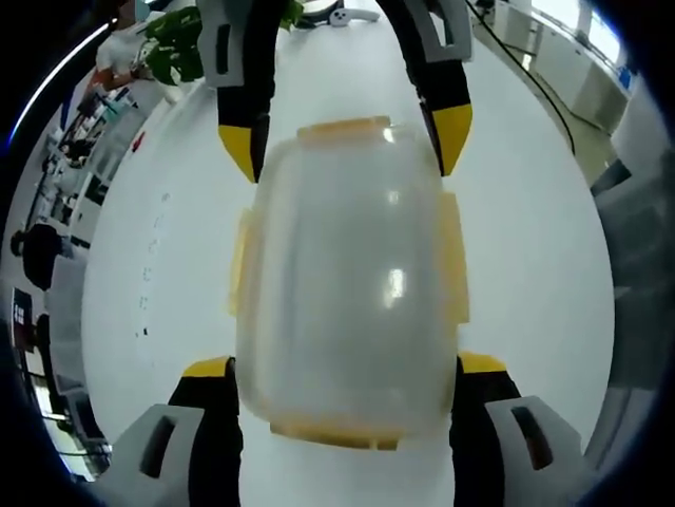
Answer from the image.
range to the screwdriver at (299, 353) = Not visible.
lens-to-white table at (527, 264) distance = 5.6 inches.
